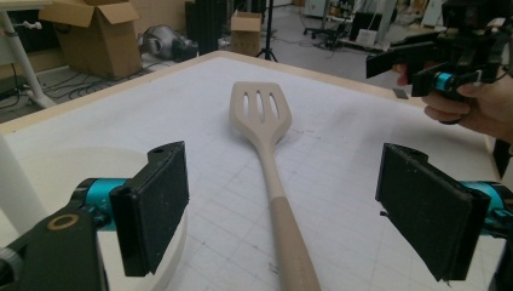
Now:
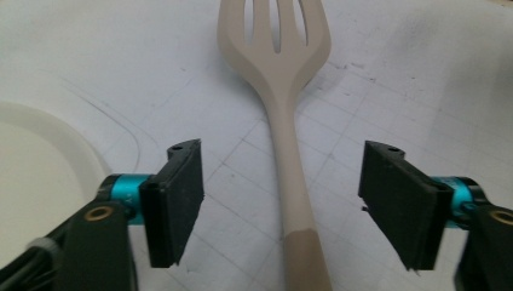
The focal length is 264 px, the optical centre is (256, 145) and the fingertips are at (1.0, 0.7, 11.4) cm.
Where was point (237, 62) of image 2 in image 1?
[240, 127]
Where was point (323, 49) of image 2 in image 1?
[288, 120]
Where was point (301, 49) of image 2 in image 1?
[275, 121]
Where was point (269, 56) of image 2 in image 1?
[258, 124]
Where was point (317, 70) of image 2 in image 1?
[285, 131]
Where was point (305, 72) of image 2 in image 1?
[278, 132]
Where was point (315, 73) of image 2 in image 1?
[284, 133]
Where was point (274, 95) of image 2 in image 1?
[261, 142]
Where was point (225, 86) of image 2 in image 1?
[233, 142]
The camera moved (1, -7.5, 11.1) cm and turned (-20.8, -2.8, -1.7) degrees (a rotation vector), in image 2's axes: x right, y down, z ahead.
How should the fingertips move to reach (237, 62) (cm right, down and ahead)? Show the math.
In image 1: (240, 127)
Lens distortion: small
Corrected for the turn = (240, 127) rotated by (20.8, 2.8, 1.7) degrees = (254, 23)
Parallax in y = 23 − 62 = -39 px
Pixels from centre = 23 − 145 = -122 px
Depth = (focal length × move down − pixels from centre × move ahead) ÷ parallax = (264 × (-7.5) − (-122) × 11.1) ÷ (-39) = (-1980 − (-1354.2)) ÷ (-39) = -625.8 ÷ (-39) = 16.0 cm
Right of the camera = (x − centre x) × depth ÷ focal length = (237 − 256) × 16.0 ÷ 264 = -1.2 cm
Down from the camera = (y − centre y) × depth ÷ focal length = (62 − 145) × 16.0 ÷ 264 = -5.0 cm
Offset = (right, down, depth) − fingertips = (-1.2, -5.0, 16.0) − (1.0, 0.7, 11.4) = (-2.2, -5.7, 4.6) cm
Is that point where the fingertips would close? no
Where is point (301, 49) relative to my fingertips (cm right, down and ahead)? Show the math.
In image 1: (275, 121)
Lens distortion: small
Corrected for the turn = (275, 121) rotated by (20.8, 2.8, 1.7) degrees = (293, 17)
Parallax in y = 17 − 49 = -32 px
Pixels from centre = 17 − 145 = -128 px
Depth = (focal length × move down − pixels from centre × move ahead) ÷ parallax = (264 × (-7.5) − (-128) × 11.1) ÷ (-32) = (-1980 − (-1420.8)) ÷ (-32) = -559.2 ÷ (-32) = 17.5 cm
Right of the camera = (x − centre x) × depth ÷ focal length = (301 − 256) × 17.5 ÷ 264 = 3.0 cm
Down from the camera = (y − centre y) × depth ÷ focal length = (49 − 145) × 17.5 ÷ 264 = -6.4 cm
Offset = (right, down, depth) − fingertips = (3.0, -6.4, 17.5) − (1.0, 0.7, 11.4) = (2.0, -7.1, 6.1) cm
Is that point where the fingertips would close? no
